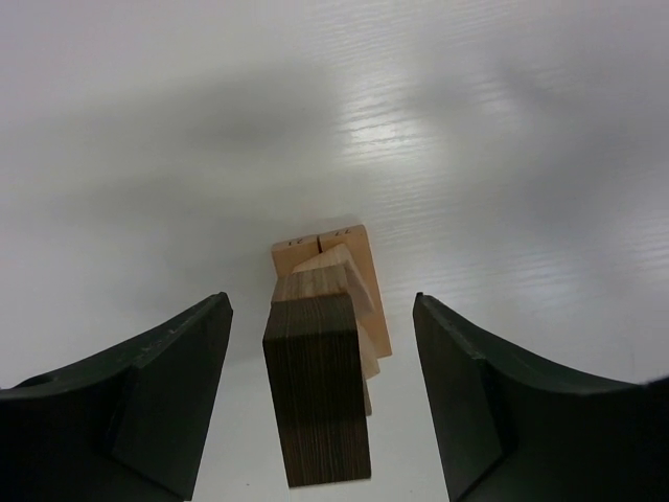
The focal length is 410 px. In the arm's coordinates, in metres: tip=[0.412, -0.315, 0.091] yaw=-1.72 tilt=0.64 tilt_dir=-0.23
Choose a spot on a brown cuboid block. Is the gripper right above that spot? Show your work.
Brown cuboid block: pixel (309, 342)
Spot straight below the gripper: (319, 302)
Offset right in the picture ≈ -0.004 m
Offset up in the picture ≈ -0.004 m
Picture right, in the arm's axes = (cos(yaw), sin(yaw)) = (cos(-1.72), sin(-1.72)) = (-0.149, -0.989)
Picture up, in the arm's axes = (-sin(yaw), cos(yaw)) = (0.989, -0.149)
Move = offset right · picture right + offset up · picture up = -0.004 · (-0.149, -0.989) + (-0.004) · (0.989, -0.149) = (-0.003, 0.005) m
Target = tip + move = (0.412, -0.315) + (-0.003, 0.005) = (0.409, -0.310) m
Distance to move = √((-0.003)² + 0.005²) = 0.006 m
Lined up (within 0.02 m)? 0.006 < 0.02, so yes
